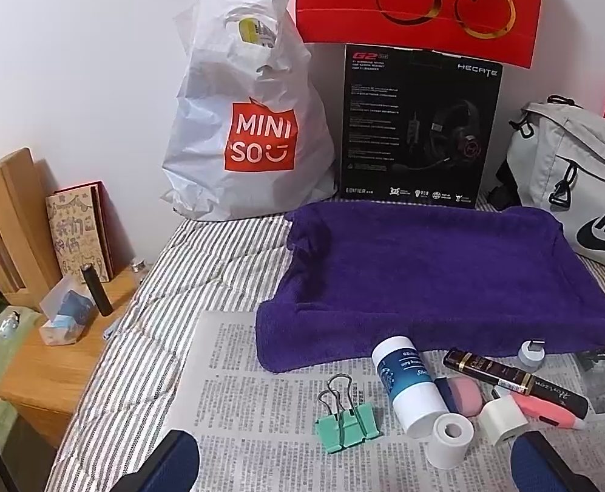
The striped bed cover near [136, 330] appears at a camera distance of 356 millimetres.
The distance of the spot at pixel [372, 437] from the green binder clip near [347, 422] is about 24 millimetres.
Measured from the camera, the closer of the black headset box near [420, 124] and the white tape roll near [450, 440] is the white tape roll.
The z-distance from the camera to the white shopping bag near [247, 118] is 438 millimetres.
